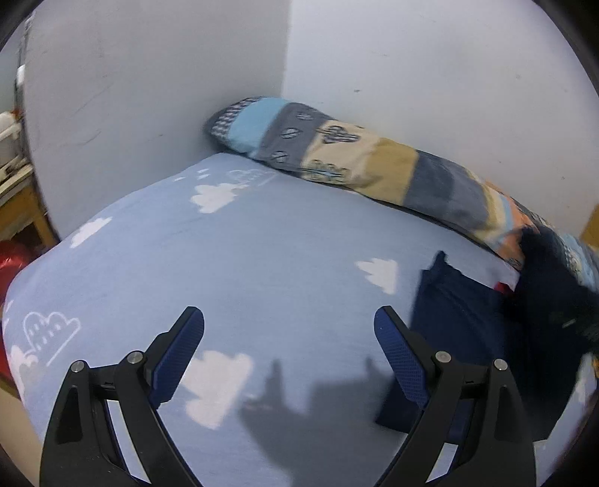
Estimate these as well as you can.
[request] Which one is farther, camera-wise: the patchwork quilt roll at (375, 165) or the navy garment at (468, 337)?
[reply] The patchwork quilt roll
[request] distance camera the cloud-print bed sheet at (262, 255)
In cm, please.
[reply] 35.3 centimetres
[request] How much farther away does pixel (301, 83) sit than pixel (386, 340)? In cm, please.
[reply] 81.4 centimetres
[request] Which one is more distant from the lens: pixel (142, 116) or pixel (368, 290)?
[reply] Pixel (142, 116)
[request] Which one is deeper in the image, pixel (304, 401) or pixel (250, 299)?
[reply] Pixel (250, 299)
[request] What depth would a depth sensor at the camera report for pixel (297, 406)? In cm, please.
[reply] 18.7 centimetres
